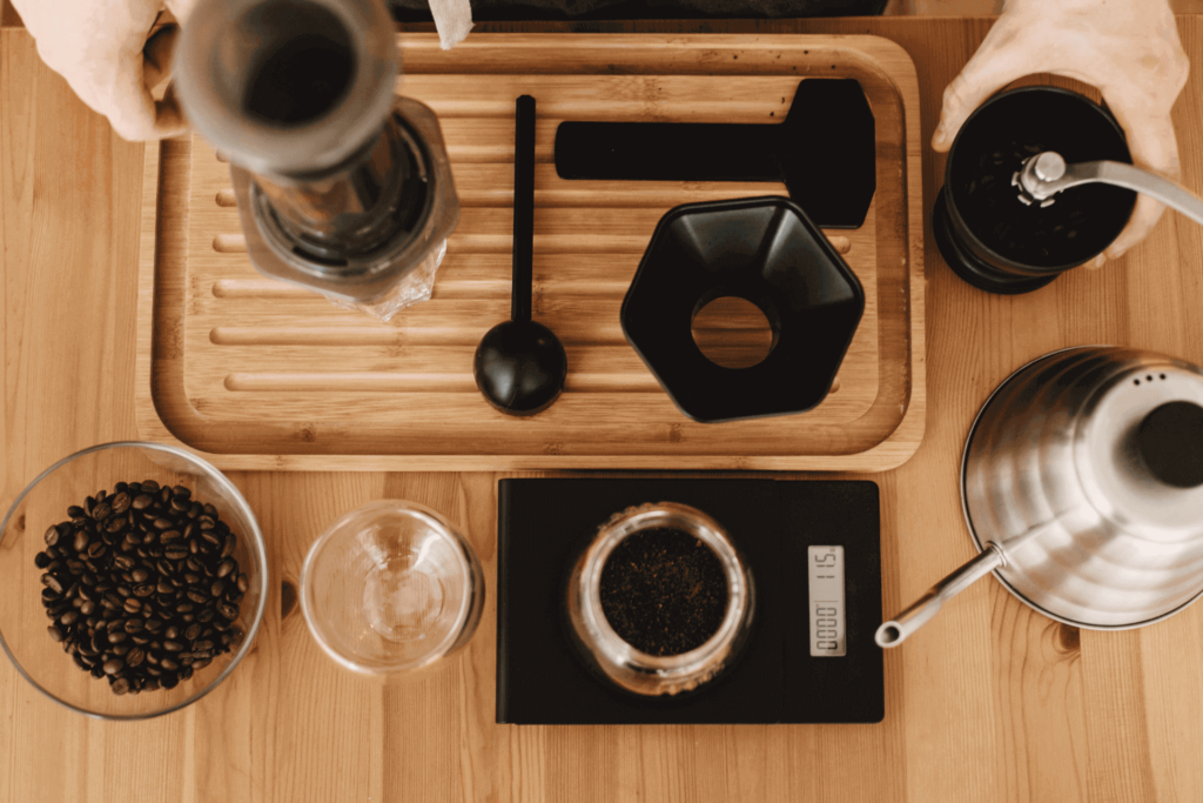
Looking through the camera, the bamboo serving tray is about 48.6 cm away.
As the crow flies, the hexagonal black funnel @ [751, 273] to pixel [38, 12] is 36.1 cm.
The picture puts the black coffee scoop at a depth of 45.9 cm.
